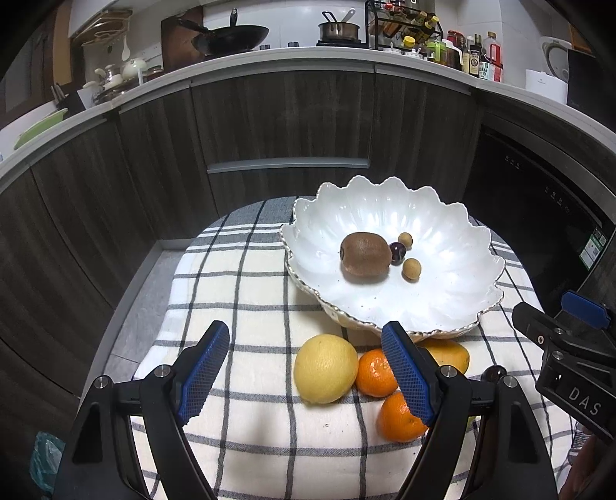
1. How much distance separates the camera from the kiwi near (364,252)? Roughly is fine. Reply in plain English.
The kiwi near (364,252) appears at a camera distance of 0.26 meters.
2. Width of the kiwi near (364,252) please. Roughly is fine. Reply in plain English.
The width of the kiwi near (364,252) is 0.06 meters.
3. What is the distance between the camera and the dark cherry near (399,250)? Roughly is fine. Reply in plain English.
The dark cherry near (399,250) has a depth from the camera of 0.30 meters.
4. At what distance from the camera does the tiny tan fruit near (411,268) appear? Roughly is fine. Reply in plain English.
The tiny tan fruit near (411,268) has a depth from the camera of 0.27 meters.
